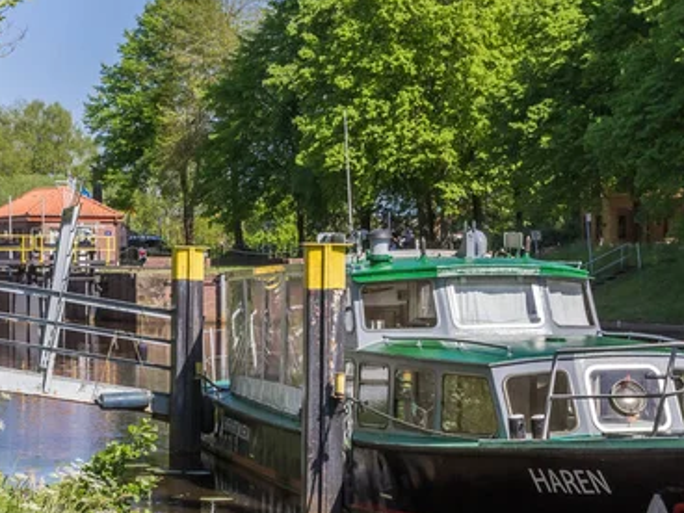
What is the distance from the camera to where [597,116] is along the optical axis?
4960 cm

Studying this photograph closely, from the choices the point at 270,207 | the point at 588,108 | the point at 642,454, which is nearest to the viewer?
the point at 642,454

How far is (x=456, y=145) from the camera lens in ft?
183

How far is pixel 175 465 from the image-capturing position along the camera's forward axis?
2099 centimetres

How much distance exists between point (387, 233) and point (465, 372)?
4.27m

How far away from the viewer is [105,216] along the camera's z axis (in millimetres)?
78978

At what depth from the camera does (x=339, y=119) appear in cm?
5448

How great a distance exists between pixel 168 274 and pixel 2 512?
53229 mm

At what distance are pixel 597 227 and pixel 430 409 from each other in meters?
62.6

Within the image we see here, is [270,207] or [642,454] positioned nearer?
[642,454]

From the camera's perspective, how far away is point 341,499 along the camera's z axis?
663 inches

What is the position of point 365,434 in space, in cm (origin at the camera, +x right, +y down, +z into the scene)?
(28, 213, 1673)

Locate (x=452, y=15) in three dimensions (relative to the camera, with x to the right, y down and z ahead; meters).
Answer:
(4.23, -9.21, 53.92)

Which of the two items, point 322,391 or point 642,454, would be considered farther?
point 322,391

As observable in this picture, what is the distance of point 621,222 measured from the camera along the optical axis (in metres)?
77.4

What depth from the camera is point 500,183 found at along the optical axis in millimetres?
54375

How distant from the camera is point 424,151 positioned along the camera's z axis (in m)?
53.6

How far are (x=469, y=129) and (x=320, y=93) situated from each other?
647 cm

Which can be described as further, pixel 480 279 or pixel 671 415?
pixel 480 279

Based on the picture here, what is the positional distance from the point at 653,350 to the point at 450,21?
4006 centimetres

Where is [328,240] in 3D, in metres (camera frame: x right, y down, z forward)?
(-0.19, -0.22, 19.29)

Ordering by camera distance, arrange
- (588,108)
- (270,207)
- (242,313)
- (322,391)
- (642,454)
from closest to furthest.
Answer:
(642,454), (322,391), (242,313), (588,108), (270,207)

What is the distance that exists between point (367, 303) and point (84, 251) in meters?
49.6
